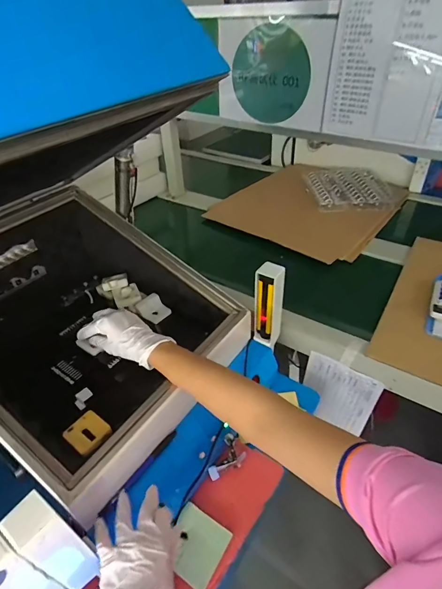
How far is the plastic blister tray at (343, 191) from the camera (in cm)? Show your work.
Endpoints: (308, 189), (390, 186)
Physical span ~ 24.9 cm
Span in the image = sqrt((390 - 308)**2 + (189 - 186)**2) = 82 px
Focal length ~ 350 px
Depth = focal length * physical span / span in the image = 350 * 24.9 / 82 = 106.3 cm
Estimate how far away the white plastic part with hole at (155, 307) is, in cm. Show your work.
Endpoints: (143, 298), (162, 320)
Physical span ~ 5.6 cm
Span in the image = sqrt((162 - 143)**2 + (320 - 298)**2) = 29 px
Depth = focal length * physical span / span in the image = 350 * 5.6 / 29 = 67.6 cm
